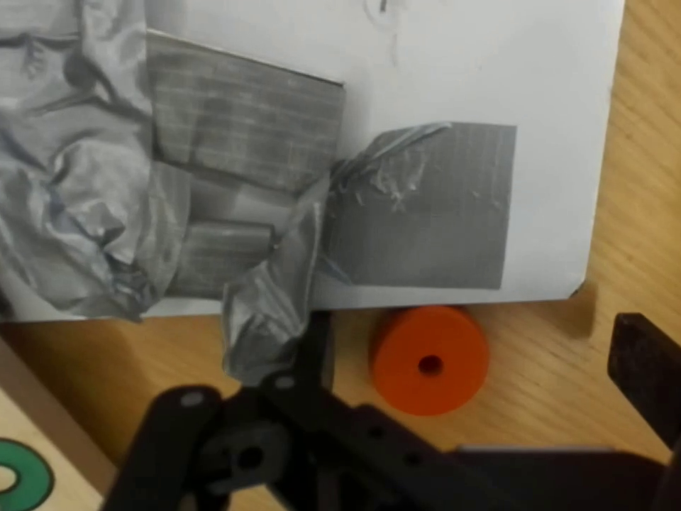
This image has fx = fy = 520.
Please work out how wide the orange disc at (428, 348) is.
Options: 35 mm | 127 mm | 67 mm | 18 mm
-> 35 mm
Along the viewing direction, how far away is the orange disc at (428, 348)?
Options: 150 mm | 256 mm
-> 150 mm
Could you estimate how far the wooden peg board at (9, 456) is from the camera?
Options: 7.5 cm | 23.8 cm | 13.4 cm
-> 13.4 cm
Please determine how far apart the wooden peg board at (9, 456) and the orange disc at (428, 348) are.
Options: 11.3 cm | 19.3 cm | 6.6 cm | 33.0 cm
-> 11.3 cm
